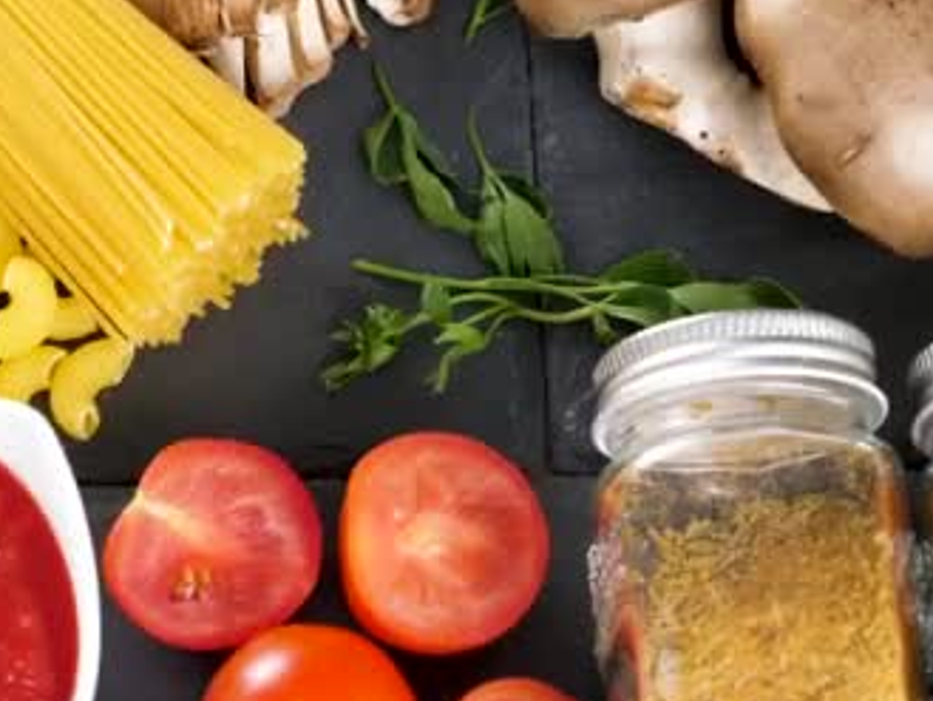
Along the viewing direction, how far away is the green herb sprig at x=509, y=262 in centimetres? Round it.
73
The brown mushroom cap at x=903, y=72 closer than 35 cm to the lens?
no
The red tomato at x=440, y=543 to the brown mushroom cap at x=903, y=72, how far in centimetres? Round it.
13
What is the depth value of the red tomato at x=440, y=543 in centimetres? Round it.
68
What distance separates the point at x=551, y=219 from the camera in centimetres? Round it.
73
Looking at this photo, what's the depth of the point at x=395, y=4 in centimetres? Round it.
74
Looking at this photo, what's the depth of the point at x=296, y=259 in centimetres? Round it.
73
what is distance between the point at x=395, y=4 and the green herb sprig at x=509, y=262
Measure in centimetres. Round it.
6
